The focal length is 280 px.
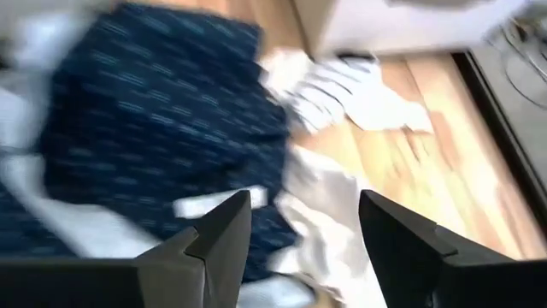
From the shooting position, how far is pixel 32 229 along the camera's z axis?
0.545 ft

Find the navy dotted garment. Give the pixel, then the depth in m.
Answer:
(162, 120), 0.157 m

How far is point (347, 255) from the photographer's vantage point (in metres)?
0.249

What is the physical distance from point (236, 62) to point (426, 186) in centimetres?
28.3

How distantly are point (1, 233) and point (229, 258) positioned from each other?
17.5cm

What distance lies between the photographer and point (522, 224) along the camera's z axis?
350 mm

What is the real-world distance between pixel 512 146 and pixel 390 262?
0.439 metres

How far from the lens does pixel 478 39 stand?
16.70 inches

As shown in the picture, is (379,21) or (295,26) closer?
(379,21)

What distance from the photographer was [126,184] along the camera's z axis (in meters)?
0.175

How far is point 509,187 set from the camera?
370 millimetres

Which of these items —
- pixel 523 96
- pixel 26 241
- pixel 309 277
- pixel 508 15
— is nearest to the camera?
pixel 26 241

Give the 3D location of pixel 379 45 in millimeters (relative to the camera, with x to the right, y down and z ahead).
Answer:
(141, -149, 377)

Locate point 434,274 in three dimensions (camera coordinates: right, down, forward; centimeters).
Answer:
(3.6, 2.7, 6.2)

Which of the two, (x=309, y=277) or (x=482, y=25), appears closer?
(x=309, y=277)

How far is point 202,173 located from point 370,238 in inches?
4.93

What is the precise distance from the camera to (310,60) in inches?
14.37

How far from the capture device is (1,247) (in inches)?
6.35
